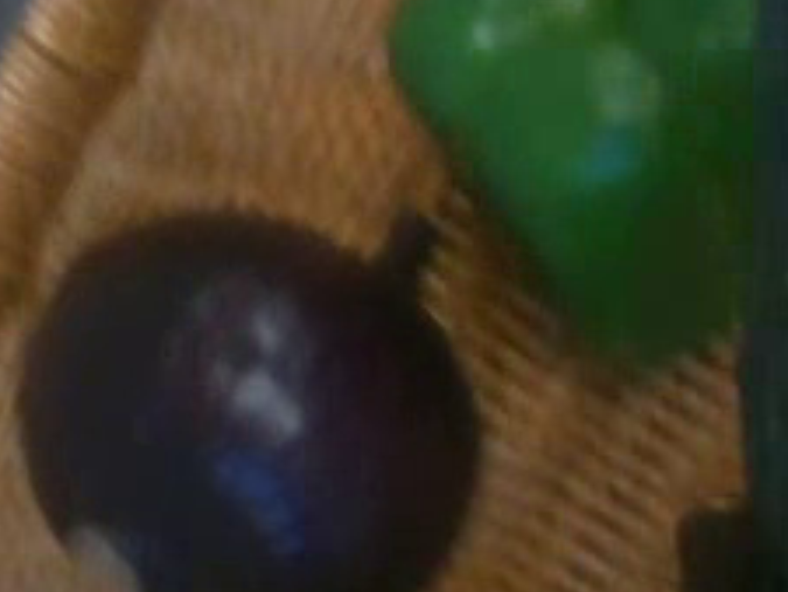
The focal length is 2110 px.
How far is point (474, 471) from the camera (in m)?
0.353
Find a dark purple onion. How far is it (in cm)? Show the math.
Position in the image: (243, 411)
Edges: (26, 434), (474, 434)
Span in pixels = 474 - 26 = 448 px
Actual span ≈ 7.2 cm
Distance from the camera = focal length × actual span / span in pixels = 2110 × 7.2 / 448 = 33.9 cm
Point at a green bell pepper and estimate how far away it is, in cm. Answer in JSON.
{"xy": [572, 47], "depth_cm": 30.3}
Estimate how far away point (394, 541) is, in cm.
33.4
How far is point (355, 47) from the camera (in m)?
0.389
